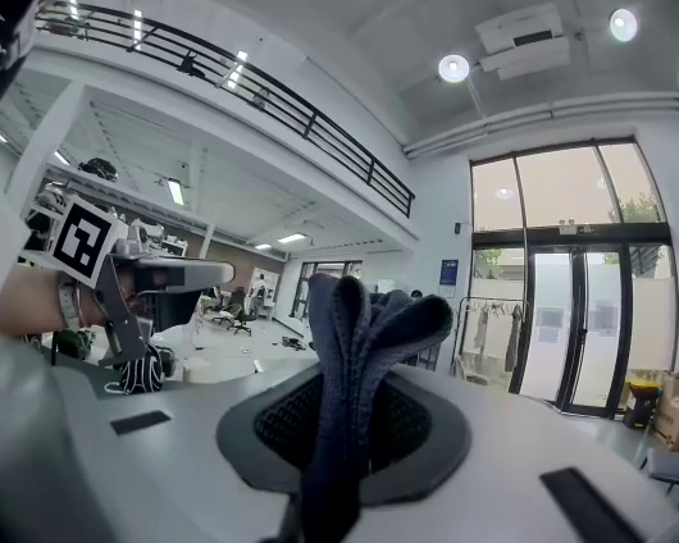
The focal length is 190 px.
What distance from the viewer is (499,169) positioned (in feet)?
9.122

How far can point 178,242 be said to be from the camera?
16.831ft

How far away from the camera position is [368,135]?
10.605 feet

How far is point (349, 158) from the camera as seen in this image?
2.732m

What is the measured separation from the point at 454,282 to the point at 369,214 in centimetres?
175.9

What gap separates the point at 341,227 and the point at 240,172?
7.034ft

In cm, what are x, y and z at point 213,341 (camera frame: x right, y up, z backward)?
(-248.5, -138.0, -336.4)

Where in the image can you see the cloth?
[356,368]

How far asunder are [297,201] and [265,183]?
0.614 m

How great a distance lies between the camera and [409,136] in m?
3.749

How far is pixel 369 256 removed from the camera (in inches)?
176.76

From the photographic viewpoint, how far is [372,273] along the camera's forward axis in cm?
427.1

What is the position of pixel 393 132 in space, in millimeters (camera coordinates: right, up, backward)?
(1177, 3068, -3607)

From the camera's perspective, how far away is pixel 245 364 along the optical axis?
9.220 feet

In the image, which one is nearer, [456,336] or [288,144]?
[288,144]

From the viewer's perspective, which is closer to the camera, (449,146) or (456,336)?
(456,336)

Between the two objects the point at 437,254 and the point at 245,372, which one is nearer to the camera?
the point at 245,372

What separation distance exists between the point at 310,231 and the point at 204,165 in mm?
2635
